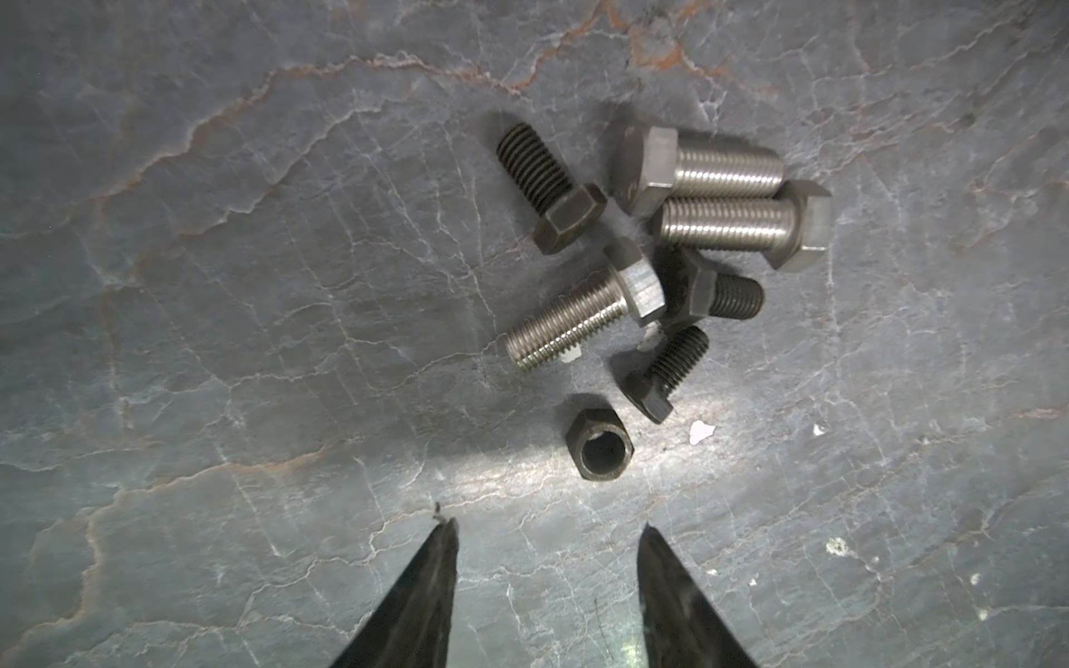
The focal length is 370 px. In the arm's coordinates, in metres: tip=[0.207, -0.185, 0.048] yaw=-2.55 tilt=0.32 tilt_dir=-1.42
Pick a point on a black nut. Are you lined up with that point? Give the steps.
Black nut: pixel (599, 441)
Spot straight below the gripper: (528, 460)
Offset right in the image ≈ 0.024 m
Offset up in the image ≈ 0.008 m
Image right, in the arm's axes = (cos(yaw), sin(yaw)) = (cos(-2.55), sin(-2.55)) = (-0.830, -0.558)
Image up, in the arm's axes = (-sin(yaw), cos(yaw)) = (0.558, -0.830)
Move = offset right × image right + offset up × image up = 0.024 × (-0.830, -0.558) + 0.008 × (0.558, -0.830) = (-0.015, -0.020) m
New position = tip + move = (0.207, -0.185) + (-0.015, -0.020) = (0.192, -0.205) m
Length of the move = √((-0.015)² + (-0.020)²) = 0.025 m
Lined up (within 0.02 m)? 0.025 ≥ 0.02, so no
